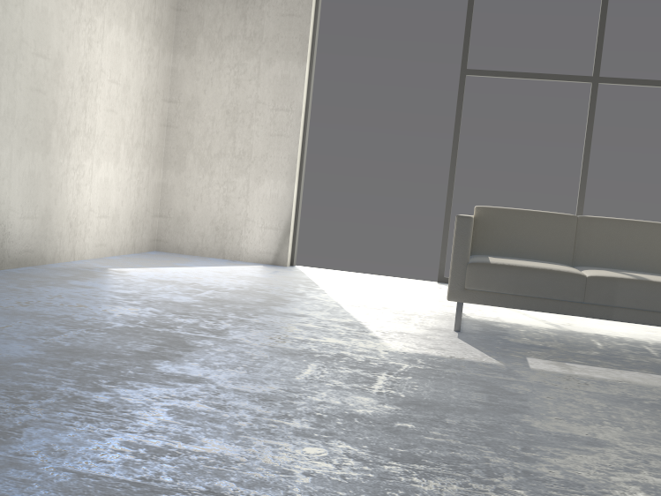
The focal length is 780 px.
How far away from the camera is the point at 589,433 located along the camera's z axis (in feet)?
7.68

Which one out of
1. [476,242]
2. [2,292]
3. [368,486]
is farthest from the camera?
[476,242]

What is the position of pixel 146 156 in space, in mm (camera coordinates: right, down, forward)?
(-1523, -758, 6424)

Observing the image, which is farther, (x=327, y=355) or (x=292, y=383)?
(x=327, y=355)

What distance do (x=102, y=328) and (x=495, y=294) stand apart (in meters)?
1.95

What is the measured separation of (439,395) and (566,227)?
218cm

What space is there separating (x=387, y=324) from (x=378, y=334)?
36 cm

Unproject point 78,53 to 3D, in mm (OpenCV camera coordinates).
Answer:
(-1685, -1304, 5164)

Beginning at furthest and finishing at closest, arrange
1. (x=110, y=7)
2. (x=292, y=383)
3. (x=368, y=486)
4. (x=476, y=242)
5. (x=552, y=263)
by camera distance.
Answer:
(x=110, y=7)
(x=476, y=242)
(x=552, y=263)
(x=292, y=383)
(x=368, y=486)

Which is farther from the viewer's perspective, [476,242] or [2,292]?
[476,242]

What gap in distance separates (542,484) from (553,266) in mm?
2269

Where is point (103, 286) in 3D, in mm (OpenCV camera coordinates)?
(-1268, 215, 4325)

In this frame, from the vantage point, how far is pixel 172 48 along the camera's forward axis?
6698 millimetres

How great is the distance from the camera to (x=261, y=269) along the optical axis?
20.2 feet

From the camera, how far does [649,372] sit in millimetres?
3435

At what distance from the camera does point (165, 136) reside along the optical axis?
22.1 feet

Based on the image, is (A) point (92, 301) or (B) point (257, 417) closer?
(B) point (257, 417)

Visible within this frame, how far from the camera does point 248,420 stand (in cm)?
210

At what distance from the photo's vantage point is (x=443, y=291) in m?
5.90

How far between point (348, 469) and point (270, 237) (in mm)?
4887

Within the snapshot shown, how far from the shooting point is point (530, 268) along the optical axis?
3935 mm

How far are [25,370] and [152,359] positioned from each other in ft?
1.49

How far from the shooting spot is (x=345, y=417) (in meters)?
2.23
